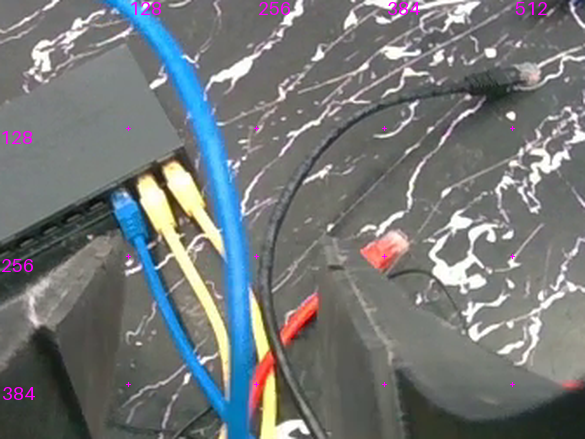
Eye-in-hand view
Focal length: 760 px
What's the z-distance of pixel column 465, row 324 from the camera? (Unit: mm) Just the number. 357
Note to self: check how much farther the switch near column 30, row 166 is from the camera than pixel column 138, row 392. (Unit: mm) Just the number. 56
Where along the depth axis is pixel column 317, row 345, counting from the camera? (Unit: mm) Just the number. 367
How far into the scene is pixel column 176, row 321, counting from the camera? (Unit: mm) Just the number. 363
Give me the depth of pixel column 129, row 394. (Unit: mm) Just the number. 370
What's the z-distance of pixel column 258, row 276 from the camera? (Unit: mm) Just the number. 381
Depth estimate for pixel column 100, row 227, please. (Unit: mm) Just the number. 426
